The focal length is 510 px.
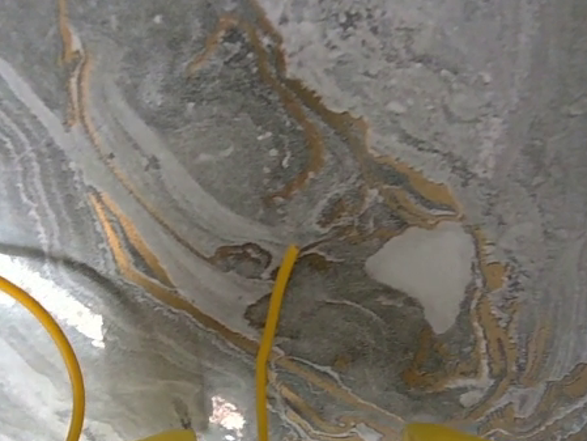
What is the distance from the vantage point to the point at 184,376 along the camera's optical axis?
0.10 meters

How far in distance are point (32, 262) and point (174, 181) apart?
0.095ft

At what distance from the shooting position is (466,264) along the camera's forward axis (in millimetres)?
93

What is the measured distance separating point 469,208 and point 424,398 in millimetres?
39

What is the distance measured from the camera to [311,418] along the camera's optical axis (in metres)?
0.10

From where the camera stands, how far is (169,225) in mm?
88

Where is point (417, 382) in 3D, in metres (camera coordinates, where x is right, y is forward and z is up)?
(0.025, 0.099, -0.032)

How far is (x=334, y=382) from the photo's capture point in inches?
3.83

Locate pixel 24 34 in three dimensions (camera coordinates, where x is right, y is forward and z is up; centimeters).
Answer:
(-4.1, 7.9, 2.8)

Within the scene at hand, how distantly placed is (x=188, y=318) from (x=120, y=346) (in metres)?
0.01

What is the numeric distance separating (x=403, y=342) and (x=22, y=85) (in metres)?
0.08

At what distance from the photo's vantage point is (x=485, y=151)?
0.09m

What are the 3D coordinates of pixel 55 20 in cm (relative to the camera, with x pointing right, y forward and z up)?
(-3.6, 7.9, 3.0)

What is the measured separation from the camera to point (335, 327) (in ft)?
0.31

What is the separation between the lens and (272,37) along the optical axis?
0.268 feet

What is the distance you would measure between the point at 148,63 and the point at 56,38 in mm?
14

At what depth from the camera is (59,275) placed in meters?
0.09
